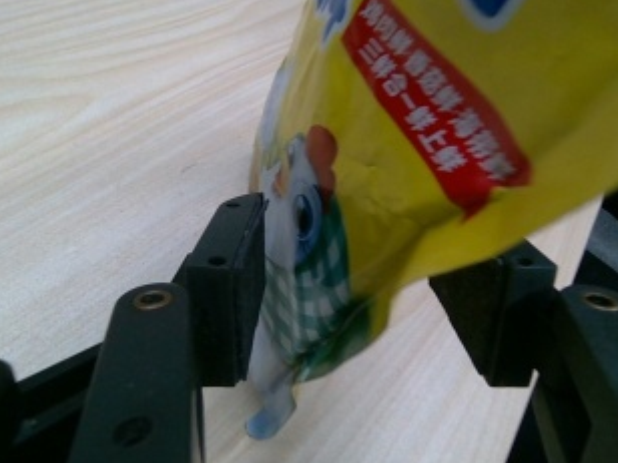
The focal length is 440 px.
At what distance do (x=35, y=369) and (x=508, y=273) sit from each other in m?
0.138

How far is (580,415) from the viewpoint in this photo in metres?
0.066

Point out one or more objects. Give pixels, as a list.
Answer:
- yellow spouted pouch [418,141]

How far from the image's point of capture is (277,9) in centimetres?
30.5

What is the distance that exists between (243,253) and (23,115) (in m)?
0.160

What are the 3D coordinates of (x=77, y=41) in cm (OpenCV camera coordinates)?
(-11.8, -9.8, 22.3)

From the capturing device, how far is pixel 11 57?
0.203 meters

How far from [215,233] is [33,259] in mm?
101

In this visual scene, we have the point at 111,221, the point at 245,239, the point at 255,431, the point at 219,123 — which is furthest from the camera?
the point at 219,123

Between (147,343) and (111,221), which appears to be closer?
(147,343)

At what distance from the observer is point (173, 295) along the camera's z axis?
0.246ft

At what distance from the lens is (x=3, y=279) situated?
0.147m

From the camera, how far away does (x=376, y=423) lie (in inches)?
6.22

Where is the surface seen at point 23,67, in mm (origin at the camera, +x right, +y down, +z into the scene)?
(-132, -76, 202)

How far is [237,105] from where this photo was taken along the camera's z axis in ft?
0.768

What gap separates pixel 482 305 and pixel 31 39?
239 mm

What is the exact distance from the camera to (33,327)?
141 mm

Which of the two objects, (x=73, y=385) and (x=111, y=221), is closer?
(x=73, y=385)
